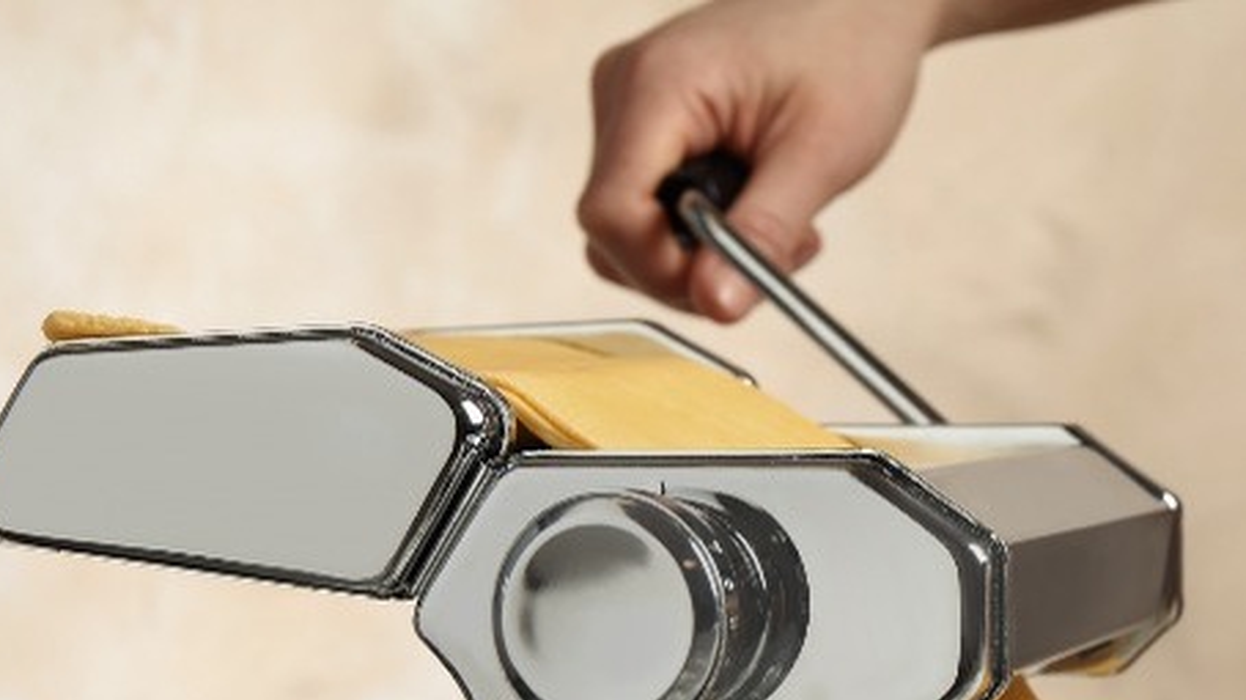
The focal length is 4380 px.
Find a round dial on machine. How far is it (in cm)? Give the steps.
Pixel: (649, 613)
Endpoints: (498, 635), (805, 591)
Apparent span = √((805 - 498)² + (635 - 591)²) = 310 px
Physical span ≈ 5.9 cm
Distance from the camera = focal length × physical span / apparent span = 4380 × 5.9 / 310 = 83.4 cm
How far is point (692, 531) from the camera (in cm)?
82.2
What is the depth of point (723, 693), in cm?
83.7
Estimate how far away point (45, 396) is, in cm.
85.5
